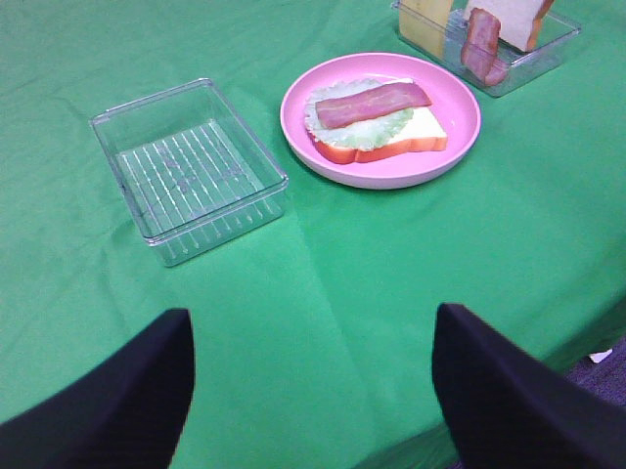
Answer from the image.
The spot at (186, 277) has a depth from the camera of 422 millimetres.
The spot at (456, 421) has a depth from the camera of 106 millimetres.
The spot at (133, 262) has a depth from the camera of 433 millimetres.
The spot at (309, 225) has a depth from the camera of 455 millimetres.
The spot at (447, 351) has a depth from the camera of 109 millimetres.
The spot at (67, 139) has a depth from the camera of 547 millimetres.
